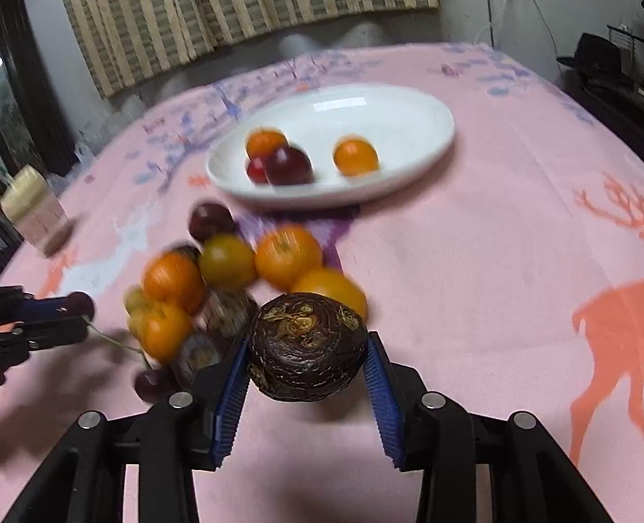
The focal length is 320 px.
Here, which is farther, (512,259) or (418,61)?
(418,61)

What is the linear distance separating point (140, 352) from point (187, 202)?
18.0 cm

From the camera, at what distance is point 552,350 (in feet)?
0.43

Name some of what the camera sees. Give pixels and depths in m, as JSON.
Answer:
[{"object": "dark wrinkled fruit", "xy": [308, 347], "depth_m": 0.102}]

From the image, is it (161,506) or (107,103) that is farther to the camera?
(107,103)

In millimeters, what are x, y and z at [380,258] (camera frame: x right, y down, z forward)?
(38, -2, 207)

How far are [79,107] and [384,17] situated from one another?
149.5 cm

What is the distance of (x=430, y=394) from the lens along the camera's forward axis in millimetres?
80

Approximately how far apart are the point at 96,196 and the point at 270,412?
0.47m

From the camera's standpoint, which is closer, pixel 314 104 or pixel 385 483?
pixel 385 483

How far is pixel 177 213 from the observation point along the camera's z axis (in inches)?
12.13

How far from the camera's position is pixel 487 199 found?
0.22 metres

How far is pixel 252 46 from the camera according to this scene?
3.209 feet

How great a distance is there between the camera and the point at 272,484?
121mm

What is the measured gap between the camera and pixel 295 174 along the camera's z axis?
0.834ft

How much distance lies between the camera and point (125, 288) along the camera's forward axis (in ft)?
0.81

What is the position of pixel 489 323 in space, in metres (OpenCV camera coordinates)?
(0.092, 0.034, 0.154)
